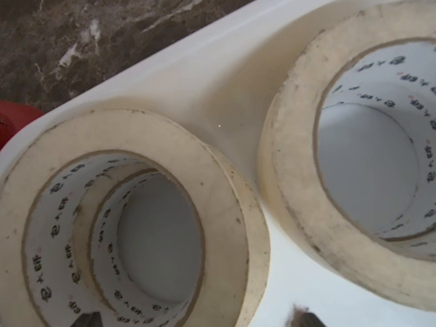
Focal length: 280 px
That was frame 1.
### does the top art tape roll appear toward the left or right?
right

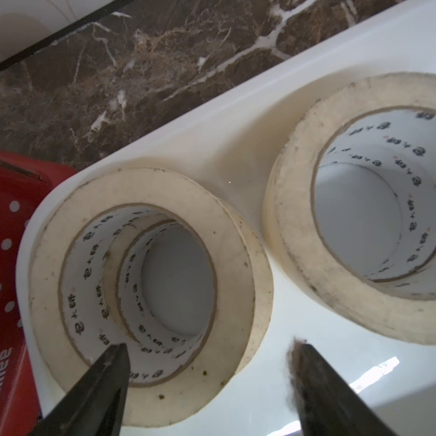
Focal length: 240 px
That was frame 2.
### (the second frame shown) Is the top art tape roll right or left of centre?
right

